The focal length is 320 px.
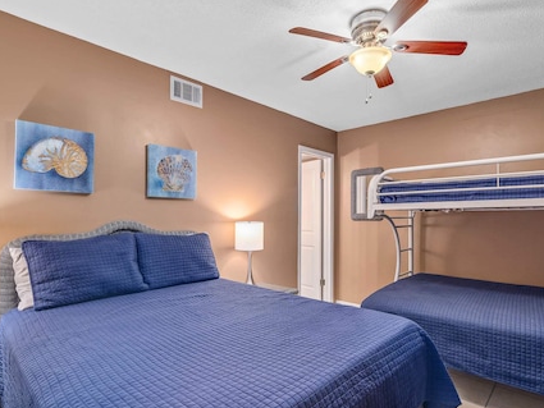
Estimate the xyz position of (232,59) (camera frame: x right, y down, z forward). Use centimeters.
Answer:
(-30, -113, 263)

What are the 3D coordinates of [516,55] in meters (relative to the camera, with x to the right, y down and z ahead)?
(1.86, -1.12, 2.37)

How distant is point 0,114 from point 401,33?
8.47 ft

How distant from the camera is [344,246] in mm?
4390

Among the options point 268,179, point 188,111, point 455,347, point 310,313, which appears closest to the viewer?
point 310,313

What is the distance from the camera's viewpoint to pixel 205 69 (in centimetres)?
284

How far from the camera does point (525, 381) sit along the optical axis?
1703 millimetres

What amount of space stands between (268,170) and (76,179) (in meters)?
1.89

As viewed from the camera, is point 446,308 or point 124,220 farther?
point 124,220

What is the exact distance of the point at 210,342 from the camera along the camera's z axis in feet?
4.31

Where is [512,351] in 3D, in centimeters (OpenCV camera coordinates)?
(140, 85, 174)

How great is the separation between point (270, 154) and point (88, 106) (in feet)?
5.99

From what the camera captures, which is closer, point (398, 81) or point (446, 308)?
point (446, 308)

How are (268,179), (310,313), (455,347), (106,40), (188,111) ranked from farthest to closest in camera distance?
(268,179) → (188,111) → (106,40) → (455,347) → (310,313)

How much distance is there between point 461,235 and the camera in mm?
3331

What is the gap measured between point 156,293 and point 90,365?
3.36 feet

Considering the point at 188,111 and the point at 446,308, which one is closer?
the point at 446,308

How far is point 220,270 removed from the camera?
3170 mm

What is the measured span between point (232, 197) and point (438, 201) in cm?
193

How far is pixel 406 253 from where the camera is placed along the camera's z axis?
12.2ft

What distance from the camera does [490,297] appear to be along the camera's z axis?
237cm

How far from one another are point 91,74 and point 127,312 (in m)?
1.78

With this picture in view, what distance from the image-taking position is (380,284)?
13.0 feet
